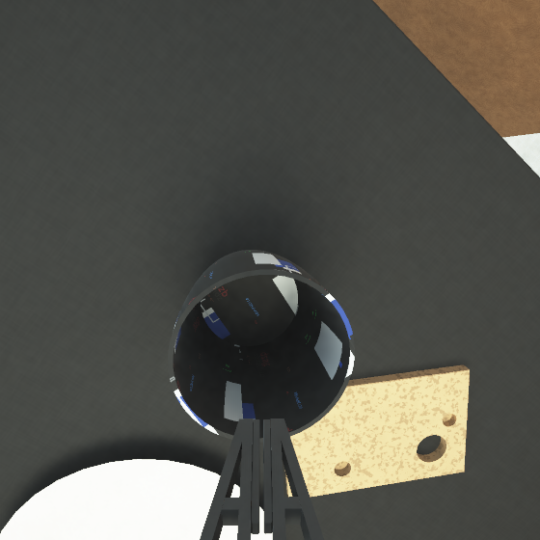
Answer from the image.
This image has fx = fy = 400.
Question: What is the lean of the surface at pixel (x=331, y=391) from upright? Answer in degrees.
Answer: 1

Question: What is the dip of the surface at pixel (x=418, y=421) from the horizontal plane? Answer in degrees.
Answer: 0

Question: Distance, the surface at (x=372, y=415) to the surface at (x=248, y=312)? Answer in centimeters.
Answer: 12

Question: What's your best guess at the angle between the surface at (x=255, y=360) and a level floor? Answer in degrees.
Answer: 81

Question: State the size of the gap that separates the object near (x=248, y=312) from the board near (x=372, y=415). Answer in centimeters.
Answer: 3

